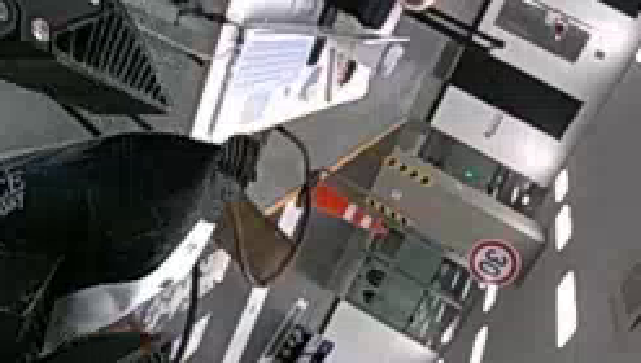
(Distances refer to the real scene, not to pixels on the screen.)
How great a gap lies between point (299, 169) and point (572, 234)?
12.145ft

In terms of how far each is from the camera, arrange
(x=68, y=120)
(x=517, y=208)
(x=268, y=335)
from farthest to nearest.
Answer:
1. (x=517, y=208)
2. (x=268, y=335)
3. (x=68, y=120)

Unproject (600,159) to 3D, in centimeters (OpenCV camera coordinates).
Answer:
(372.3, -29.5, 723.9)

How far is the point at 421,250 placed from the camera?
406.80 inches

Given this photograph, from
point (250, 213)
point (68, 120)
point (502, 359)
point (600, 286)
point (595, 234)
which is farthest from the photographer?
point (502, 359)

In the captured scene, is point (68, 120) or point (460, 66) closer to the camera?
point (68, 120)

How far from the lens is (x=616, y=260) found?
182.97 inches

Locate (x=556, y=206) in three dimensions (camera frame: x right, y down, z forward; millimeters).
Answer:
(3596, 375, 8302)

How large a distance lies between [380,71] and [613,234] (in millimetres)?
4490

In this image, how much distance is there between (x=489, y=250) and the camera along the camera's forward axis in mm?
4708

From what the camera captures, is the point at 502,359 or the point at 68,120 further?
the point at 502,359

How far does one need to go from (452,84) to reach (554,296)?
5.079 m

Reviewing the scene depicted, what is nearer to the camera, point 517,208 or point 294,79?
point 294,79

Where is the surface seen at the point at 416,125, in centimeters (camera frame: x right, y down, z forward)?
(165.6, -94.1, 961.9)

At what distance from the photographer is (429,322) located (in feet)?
34.336

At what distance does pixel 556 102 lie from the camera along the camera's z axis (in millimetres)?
9336

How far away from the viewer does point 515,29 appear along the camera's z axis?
940.8 cm

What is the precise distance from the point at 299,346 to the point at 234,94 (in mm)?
8251

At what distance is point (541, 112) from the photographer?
9.459 meters

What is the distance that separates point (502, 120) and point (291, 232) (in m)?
5.708

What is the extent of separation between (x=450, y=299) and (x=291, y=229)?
5869 millimetres

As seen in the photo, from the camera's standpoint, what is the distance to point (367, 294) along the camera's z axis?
10880mm

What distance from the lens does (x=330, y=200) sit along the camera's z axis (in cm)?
495.7
